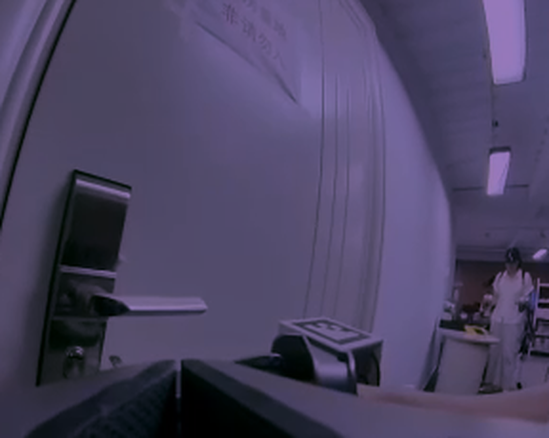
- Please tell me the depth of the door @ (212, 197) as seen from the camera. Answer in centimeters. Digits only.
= 39
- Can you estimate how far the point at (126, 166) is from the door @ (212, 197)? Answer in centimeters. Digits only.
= 13
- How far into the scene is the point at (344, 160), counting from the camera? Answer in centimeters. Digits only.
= 77
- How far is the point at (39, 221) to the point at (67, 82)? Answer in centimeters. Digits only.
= 15
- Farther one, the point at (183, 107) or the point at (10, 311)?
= point at (183, 107)
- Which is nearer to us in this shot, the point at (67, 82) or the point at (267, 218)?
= point at (67, 82)
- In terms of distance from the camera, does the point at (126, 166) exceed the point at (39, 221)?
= yes
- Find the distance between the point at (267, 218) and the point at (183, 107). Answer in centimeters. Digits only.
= 23
